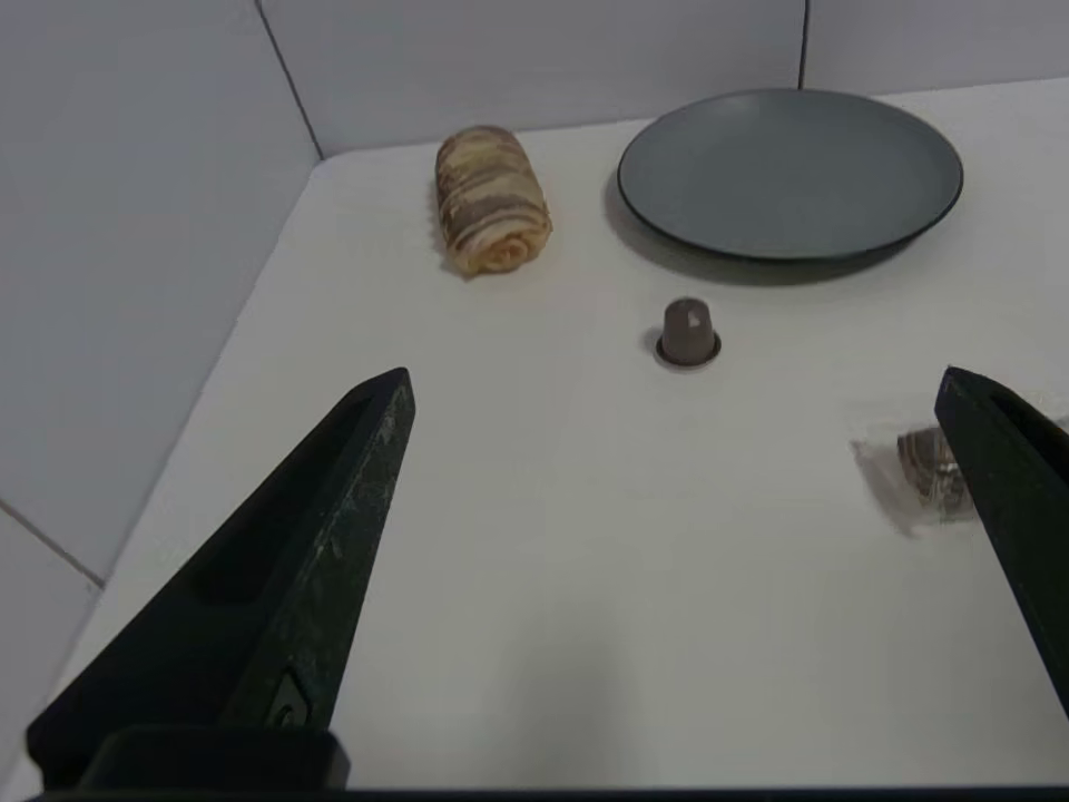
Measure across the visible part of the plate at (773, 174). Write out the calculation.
Actual size: about 21.9 cm
Edges: (618, 174), (962, 174)
Size in pixels = 962 - 618 = 344 px
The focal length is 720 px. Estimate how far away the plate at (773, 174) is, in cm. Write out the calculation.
Distance from the camera = focal length * actual size / size in pixels = 720 * 21.9 / 344 = 45.8 cm
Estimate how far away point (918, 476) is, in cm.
30.0
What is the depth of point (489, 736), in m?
0.268
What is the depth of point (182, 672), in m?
0.065
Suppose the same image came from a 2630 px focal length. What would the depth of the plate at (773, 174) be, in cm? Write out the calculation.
Distance from the camera = focal length * actual size / size in pixels = 2630 * 21.9 / 344 = 167.4 cm
